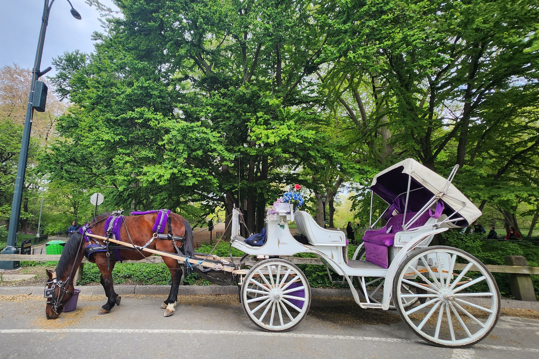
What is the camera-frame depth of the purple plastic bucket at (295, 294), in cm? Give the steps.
Opposite edges: (299, 283), (299, 308)
Physical size parallel to the image plane: about 37.9 cm
Size in the image = 308 - 283 = 25 px
Focal length: about 250 px
Distance from the camera = focal length * physical size / size in the image = 250 * 37.9 / 25 = 379.0 cm
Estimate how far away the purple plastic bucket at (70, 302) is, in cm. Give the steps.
Opposite edges: (79, 289), (65, 312)
Physical size parallel to the image plane: about 43.2 cm
Size in the image = sqrt((79 - 65)^2 + (312 - 289)^2) = 27 px
Distance from the camera = focal length * physical size / size in the image = 250 * 43.2 / 27 = 400.0 cm
